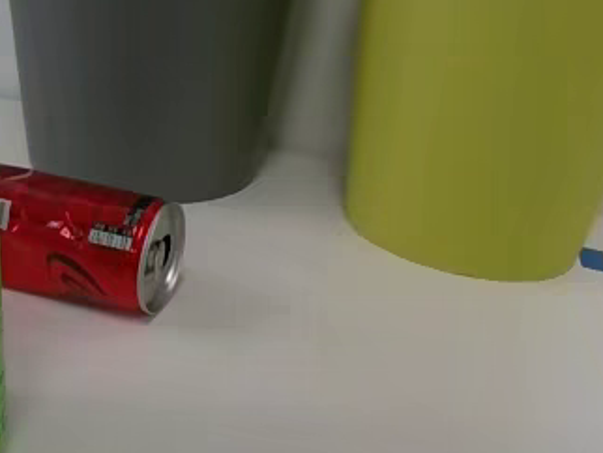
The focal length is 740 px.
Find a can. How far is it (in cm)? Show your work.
Pixel: (45, 234)
Endpoints: (73, 301), (96, 185)
Size in the image = √((96 − 73)² + (301 − 185)²) = 118 px
Physical size ≈ 5.3 cm
Depth = focal length × physical size ÷ size in the image = 740 × 5.3 ÷ 118 = 33.2 cm
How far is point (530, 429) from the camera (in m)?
0.302
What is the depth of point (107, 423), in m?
0.269
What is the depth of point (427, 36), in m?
0.380
